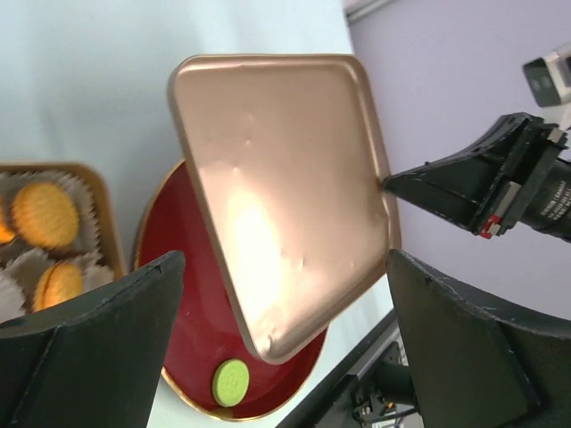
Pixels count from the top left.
Hooking the round orange biscuit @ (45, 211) and towing it leftward across the picture would take it which way, toward the centre or away from the centre?
Answer: Away from the centre
If this photo were mirrored left to right, would the round orange biscuit end up on the left half?
Answer: No
